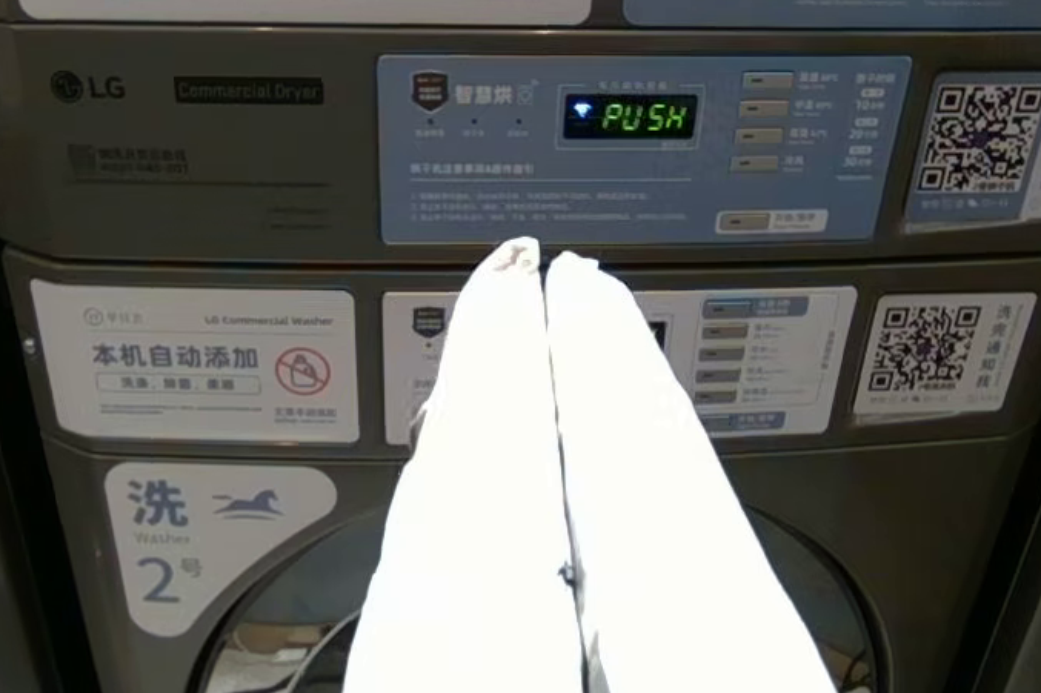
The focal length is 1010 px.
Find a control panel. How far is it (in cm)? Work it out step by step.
Pixel: (643, 148)
Endpoints: (379, 149), (894, 149)
Apparent size = 894 − 379 = 515 px
True size ≈ 27.8 cm
Distance from the camera = focal length × true size ÷ apparent size = 1010 × 27.8 ÷ 515 = 54.5 cm
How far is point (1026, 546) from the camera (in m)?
0.744
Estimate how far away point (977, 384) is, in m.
0.636
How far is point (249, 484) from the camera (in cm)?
63.6
